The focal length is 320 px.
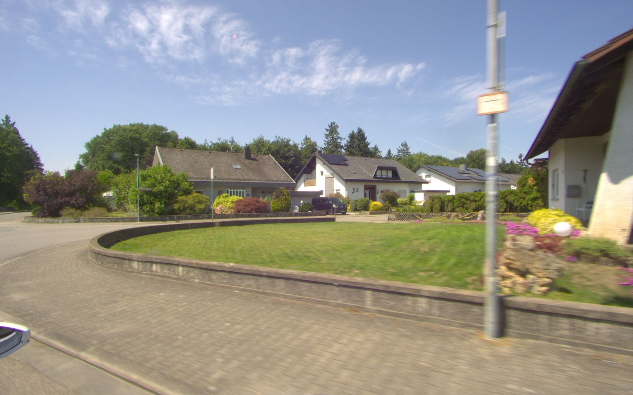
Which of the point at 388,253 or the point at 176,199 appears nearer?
the point at 388,253

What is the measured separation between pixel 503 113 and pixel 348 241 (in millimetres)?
7215

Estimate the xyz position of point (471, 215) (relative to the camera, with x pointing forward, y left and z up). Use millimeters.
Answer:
(22106, -10540, -803)

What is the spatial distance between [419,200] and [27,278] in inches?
1867

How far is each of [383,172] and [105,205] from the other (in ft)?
113

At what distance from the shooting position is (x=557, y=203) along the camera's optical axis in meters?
14.5

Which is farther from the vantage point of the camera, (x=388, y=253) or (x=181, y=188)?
(x=181, y=188)

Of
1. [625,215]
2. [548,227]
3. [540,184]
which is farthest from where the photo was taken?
[540,184]

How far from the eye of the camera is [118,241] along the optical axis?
11.6m

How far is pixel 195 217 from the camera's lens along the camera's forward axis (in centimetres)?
2734

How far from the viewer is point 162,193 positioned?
27.7m

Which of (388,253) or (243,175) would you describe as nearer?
(388,253)

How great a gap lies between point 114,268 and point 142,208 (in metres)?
23.4

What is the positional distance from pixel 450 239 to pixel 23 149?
300 feet

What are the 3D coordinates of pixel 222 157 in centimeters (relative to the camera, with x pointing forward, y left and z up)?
(3865, 1130, 529)

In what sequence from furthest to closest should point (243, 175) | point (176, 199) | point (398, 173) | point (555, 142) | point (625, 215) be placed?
point (398, 173) → point (243, 175) → point (176, 199) → point (555, 142) → point (625, 215)

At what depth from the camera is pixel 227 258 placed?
829 cm

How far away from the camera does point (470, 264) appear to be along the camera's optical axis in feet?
20.3

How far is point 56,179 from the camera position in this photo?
28465 mm

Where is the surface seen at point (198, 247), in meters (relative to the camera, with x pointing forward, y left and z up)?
(10.27, 3.76, -1.34)

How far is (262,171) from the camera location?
3849cm

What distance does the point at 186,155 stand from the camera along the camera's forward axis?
36293 millimetres

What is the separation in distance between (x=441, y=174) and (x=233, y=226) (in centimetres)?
4529
